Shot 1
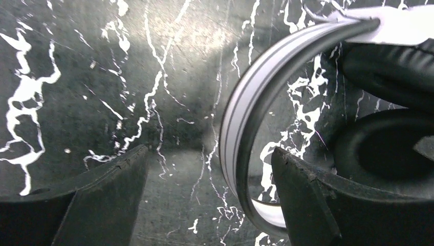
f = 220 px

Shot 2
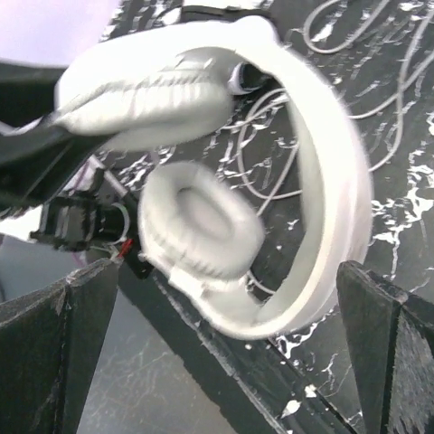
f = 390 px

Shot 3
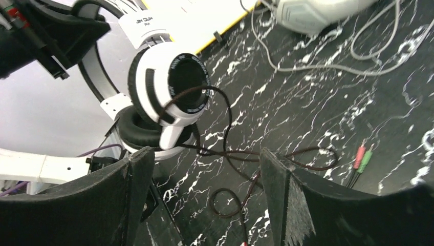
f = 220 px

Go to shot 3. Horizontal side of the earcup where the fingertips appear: right
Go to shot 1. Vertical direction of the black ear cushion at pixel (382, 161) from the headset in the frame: down
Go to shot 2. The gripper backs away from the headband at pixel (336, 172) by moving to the left.
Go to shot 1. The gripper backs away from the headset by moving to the left.
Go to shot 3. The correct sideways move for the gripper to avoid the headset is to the right.
